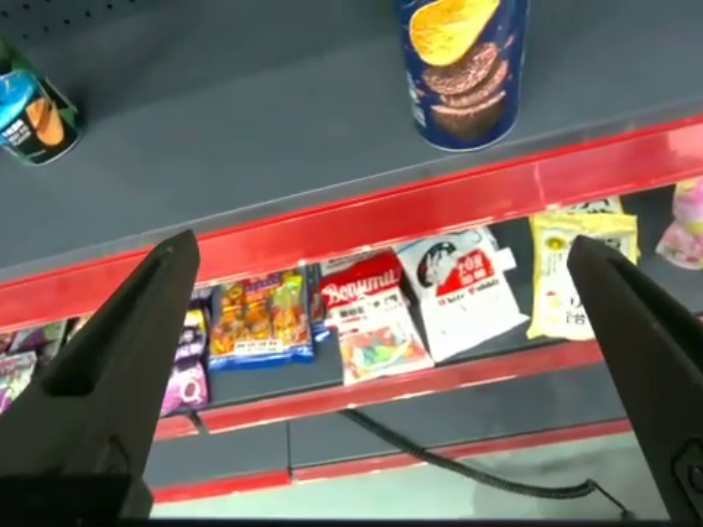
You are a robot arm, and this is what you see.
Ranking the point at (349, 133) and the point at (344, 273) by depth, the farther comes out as the point at (344, 273).
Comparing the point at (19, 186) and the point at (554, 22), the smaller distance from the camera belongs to the point at (554, 22).
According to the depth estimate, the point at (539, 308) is 0.628m from the camera.
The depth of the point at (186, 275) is 0.116m.
